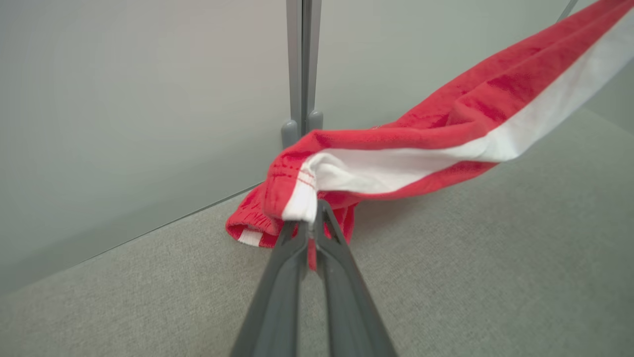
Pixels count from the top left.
how far away is the point at [421, 207] from the camera in this shot
Answer: 27.8 cm.
how far away is the point at [74, 17] from the camera in this shot
Answer: 26.1 cm.
how far away is the point at [487, 201] from the camera in this shot
Answer: 28.8 cm.
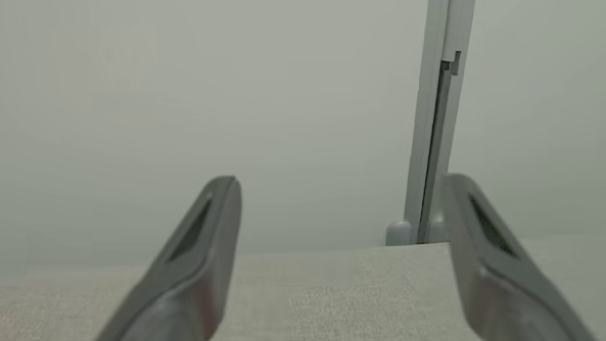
how far away is the point at [279, 290] from the camera in this shot
Answer: 41.3 cm.
how far away is the point at [559, 172] from the camera in this shot
Answer: 79.1 cm.
how far away is the point at [150, 81] from the camera in this shot
Answer: 63.9 cm.
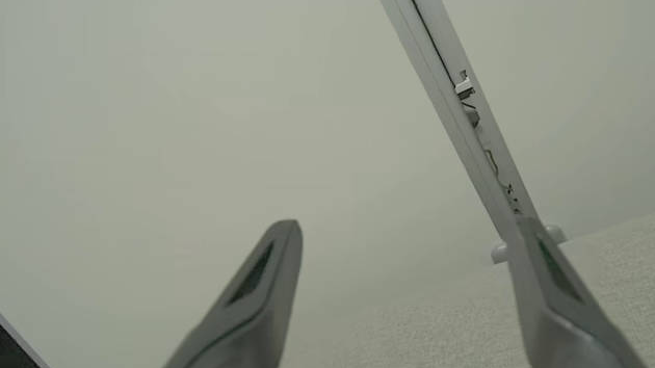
how far away is the point at [88, 309] from the camera in this shot
Answer: 95.5 cm.
how far away is the point at [216, 351] from the camera in this shot
Answer: 8.9 cm.
how far away is the point at [15, 243] from the camera in this shot
Answer: 91.9 cm.
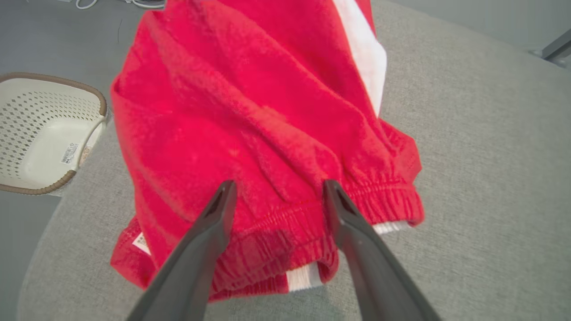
how far away is the point at [95, 78] from the camera in this shot
Answer: 67.8 cm.
how far away is the white perforated basket @ [39, 133] from the camera in this shot
Answer: 55.1 cm.
how far away is the point at [489, 128] from the camera in this shot
Answer: 20.5 cm.
